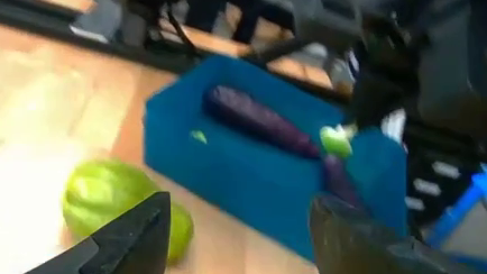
Operator: How wide should I open the fingers to get around the long eggplant at (x=230, y=106)? No need to be exact. Use a full sentence.
Robot: To grasp the long eggplant at (x=230, y=106), the gripper must open about 40 millimeters.
Operator: Need the long eggplant at (x=230, y=106)'s length. No need to be exact. Use a full sentence.
Robot: The longest visible dimension of the long eggplant at (x=230, y=106) is 163 millimeters.
Operator: Is the green fruit at (x=110, y=185) or is the long eggplant at (x=230, y=106) the farther one from the camera? Use a full sentence.
Robot: Seen from the camera, of the green fruit at (x=110, y=185) and the long eggplant at (x=230, y=106) the further one is the long eggplant.
